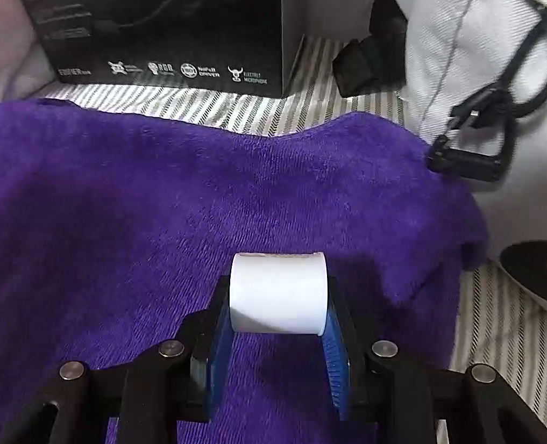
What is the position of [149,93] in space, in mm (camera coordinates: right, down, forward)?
(-92, -94, 221)

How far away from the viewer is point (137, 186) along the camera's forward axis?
168 millimetres

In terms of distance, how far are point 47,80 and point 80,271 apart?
21.1 centimetres

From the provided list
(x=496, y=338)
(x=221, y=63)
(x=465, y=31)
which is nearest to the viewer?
(x=465, y=31)

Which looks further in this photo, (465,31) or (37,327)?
(37,327)

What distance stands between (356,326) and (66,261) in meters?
0.149

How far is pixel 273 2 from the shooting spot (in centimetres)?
14.8

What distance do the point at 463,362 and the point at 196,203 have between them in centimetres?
15.2

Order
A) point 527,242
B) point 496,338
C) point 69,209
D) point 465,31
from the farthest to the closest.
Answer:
point 69,209 > point 496,338 > point 527,242 > point 465,31

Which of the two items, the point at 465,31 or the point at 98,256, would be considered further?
the point at 98,256

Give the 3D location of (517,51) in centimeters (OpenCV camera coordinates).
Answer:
(7.3, -5.0, 6.9)

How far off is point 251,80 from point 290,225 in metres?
0.108

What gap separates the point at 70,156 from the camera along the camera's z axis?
17.5 cm

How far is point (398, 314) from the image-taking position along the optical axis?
125 millimetres

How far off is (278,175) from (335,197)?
0.027 metres

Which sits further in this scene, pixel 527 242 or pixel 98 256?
pixel 98 256

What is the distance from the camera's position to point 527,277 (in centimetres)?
11.7

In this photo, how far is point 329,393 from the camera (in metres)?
0.120

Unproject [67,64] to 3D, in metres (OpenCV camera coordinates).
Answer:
(-0.173, -0.128, 0.214)

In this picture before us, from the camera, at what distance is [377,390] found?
72 millimetres

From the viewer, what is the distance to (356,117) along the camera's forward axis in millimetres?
150

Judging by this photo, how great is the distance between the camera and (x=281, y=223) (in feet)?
0.502

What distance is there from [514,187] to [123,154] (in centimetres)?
18.4
